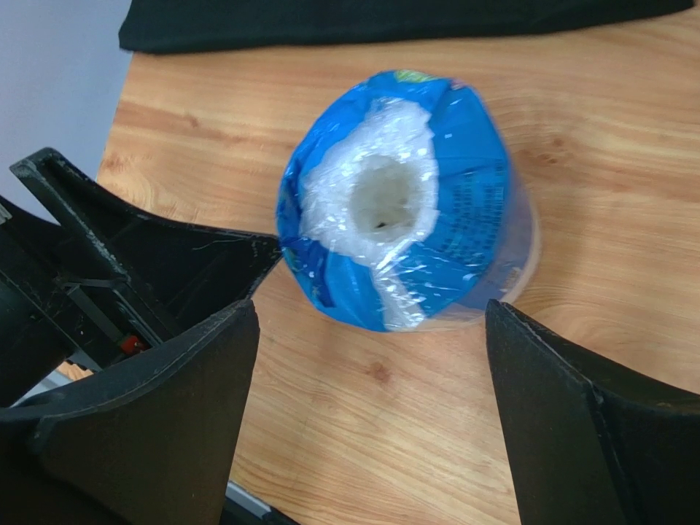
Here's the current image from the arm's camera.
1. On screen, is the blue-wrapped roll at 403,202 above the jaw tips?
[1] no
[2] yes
[2]
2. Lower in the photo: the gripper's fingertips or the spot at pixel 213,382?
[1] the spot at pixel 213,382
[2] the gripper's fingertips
[1]
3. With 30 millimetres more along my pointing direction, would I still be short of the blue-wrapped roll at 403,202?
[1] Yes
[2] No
[1]
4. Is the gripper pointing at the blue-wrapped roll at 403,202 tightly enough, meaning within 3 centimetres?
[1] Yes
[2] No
[1]
